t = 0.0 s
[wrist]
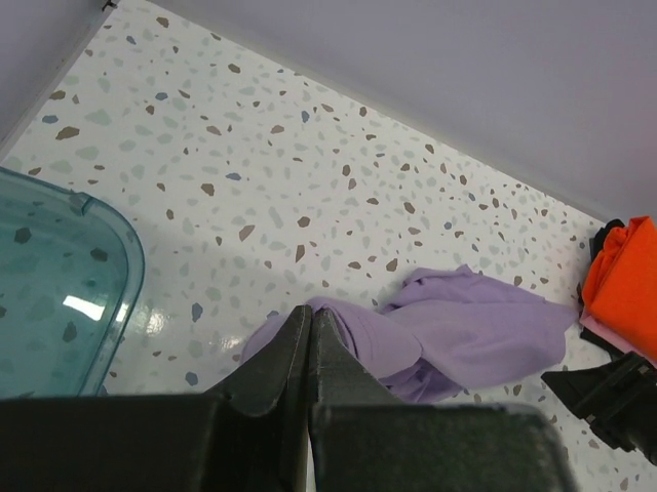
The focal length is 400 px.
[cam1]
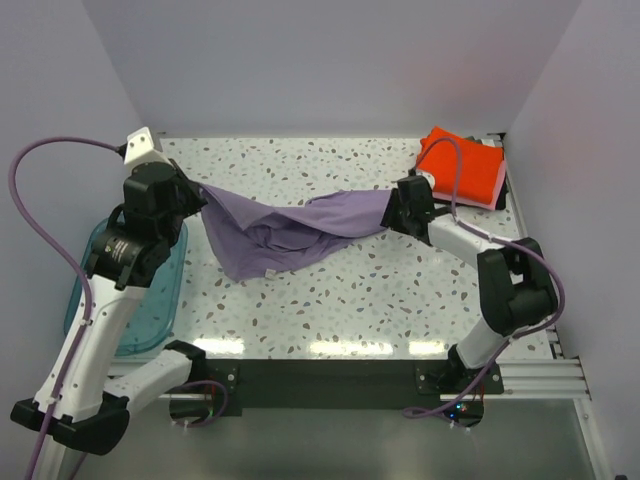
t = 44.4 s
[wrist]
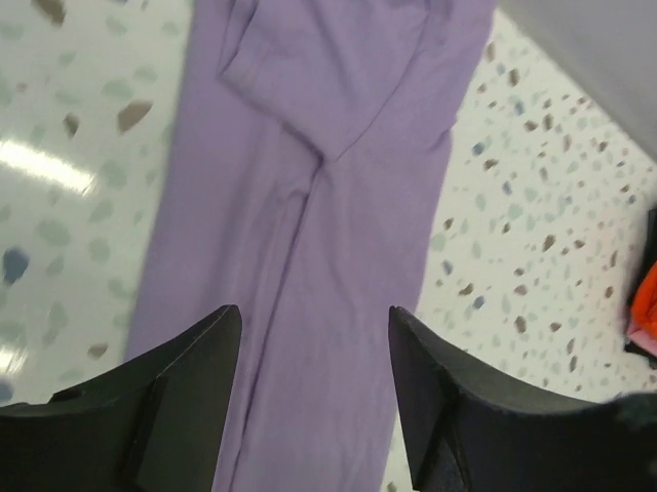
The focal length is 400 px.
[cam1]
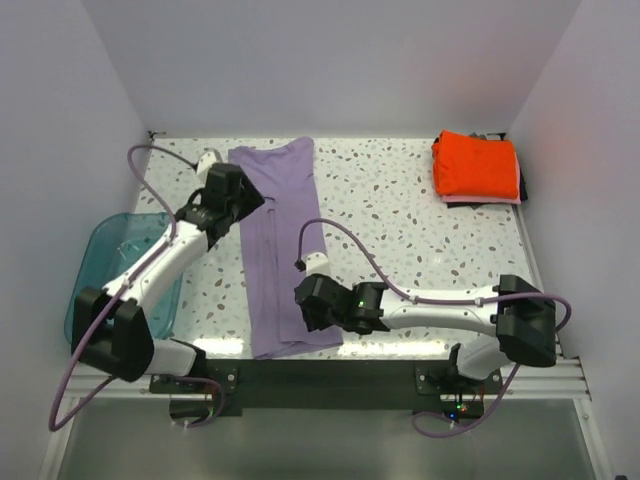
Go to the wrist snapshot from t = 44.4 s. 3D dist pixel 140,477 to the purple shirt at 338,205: 28 centimetres
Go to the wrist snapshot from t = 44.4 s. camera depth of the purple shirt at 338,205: 33 centimetres
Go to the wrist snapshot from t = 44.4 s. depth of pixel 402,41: 36 centimetres
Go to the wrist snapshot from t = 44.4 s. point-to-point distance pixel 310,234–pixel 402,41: 20 centimetres
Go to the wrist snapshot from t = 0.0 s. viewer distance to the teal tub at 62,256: 43 centimetres
